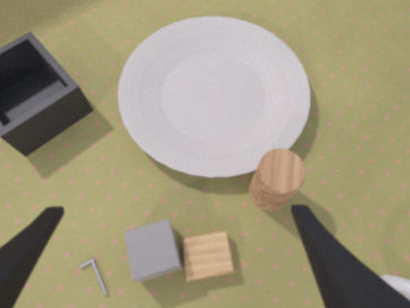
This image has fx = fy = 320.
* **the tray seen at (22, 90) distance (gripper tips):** 323 mm
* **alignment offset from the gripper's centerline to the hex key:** left by 83 mm / down by 146 mm
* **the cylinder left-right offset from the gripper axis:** right by 70 mm
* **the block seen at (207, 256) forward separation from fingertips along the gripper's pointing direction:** 107 mm
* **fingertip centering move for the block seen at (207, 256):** right by 13 mm / down by 128 mm
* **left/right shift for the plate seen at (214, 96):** right by 23 mm
